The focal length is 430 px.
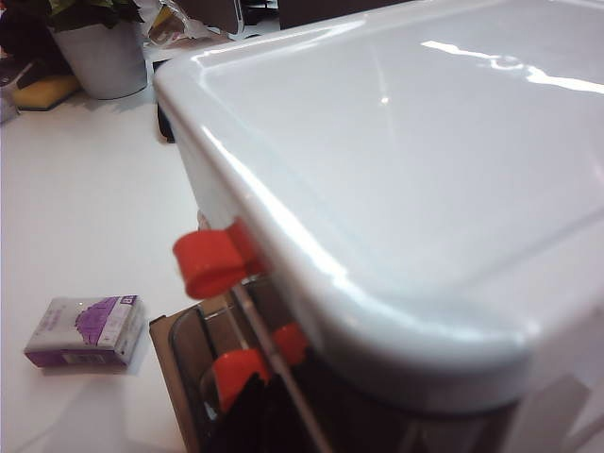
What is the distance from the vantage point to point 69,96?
33.49 inches

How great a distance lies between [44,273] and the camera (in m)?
0.440

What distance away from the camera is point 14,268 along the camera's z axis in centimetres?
45.0

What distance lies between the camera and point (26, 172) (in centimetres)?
61.8

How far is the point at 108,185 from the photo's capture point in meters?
0.570

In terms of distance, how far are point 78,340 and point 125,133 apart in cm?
45.5

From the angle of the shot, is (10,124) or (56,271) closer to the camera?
(56,271)

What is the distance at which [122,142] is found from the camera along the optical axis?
0.670 m

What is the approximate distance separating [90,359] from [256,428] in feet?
0.974

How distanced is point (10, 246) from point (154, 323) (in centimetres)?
32.8

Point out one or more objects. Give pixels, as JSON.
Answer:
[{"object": "drawer", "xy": [395, 189]}]

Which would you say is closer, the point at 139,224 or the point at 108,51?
the point at 139,224

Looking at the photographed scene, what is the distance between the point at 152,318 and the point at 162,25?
94.4cm

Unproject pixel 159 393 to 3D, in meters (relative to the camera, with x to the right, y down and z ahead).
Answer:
(-0.110, 0.125, 0.321)

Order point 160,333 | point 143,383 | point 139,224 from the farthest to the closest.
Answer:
point 139,224
point 143,383
point 160,333

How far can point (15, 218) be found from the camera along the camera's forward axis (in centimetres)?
52.5

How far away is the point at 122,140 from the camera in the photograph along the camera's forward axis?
0.676 metres

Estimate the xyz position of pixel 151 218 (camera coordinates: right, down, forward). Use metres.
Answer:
(-0.182, -0.008, 0.502)
